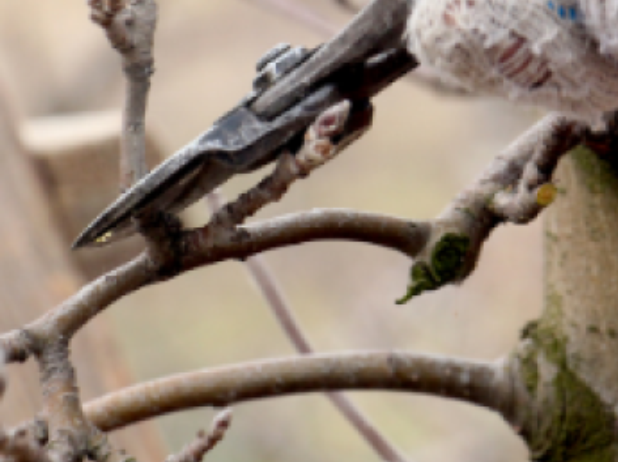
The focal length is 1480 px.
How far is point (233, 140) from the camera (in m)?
0.307
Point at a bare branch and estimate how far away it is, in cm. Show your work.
Location: (309, 380)
Edge pixels: (86, 409), (506, 369)
Size in pixels = sqrt((506 - 86)^2 + (409 - 369)^2) = 422 px
Actual size ≈ 10.1 cm
Depth = focal length * actual size / size in pixels = 1480 * 10.1 / 422 = 35.4 cm
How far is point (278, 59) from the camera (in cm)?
32.1
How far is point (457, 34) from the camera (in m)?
0.279
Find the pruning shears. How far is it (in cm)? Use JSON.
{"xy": [346, 56], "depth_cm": 30.9}
